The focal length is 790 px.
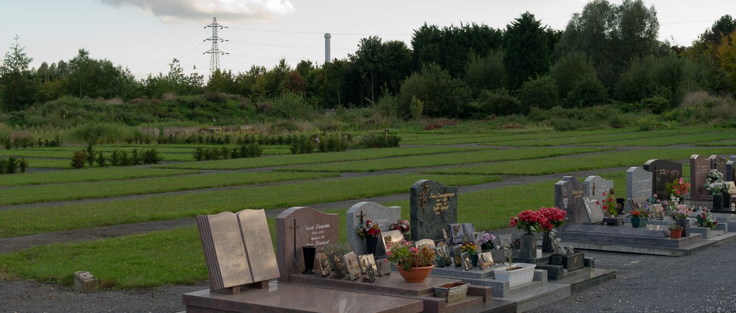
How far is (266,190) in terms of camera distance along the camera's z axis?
22.6m

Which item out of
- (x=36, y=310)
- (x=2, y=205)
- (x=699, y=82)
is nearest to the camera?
(x=36, y=310)

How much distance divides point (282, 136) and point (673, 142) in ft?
80.5

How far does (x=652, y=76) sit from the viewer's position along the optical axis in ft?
255

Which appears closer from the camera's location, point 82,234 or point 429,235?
point 429,235

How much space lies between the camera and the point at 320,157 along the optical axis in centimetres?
3793

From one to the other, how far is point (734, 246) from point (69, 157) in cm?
3293

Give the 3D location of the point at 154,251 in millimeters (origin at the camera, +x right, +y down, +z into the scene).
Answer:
(-3480, 1542, 12771)

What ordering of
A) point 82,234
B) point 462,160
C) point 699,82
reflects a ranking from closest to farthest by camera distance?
point 82,234 → point 462,160 → point 699,82

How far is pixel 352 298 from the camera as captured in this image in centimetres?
845

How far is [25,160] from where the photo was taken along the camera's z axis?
36.4m

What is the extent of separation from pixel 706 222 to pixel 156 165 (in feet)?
81.2

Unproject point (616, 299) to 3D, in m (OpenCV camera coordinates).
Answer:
(3.02, 1.73, 9.76)

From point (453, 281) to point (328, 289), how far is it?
1528 mm

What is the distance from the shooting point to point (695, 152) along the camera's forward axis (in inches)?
1436

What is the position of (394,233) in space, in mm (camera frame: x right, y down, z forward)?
(365, 1047, 10847)

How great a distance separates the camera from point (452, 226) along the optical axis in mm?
11197

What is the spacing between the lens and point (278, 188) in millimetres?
23157

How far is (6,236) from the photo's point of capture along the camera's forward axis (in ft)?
48.5

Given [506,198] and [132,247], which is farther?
[506,198]

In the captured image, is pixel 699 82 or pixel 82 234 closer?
pixel 82 234

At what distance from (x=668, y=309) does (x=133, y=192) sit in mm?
16884

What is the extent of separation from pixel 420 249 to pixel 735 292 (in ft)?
13.0
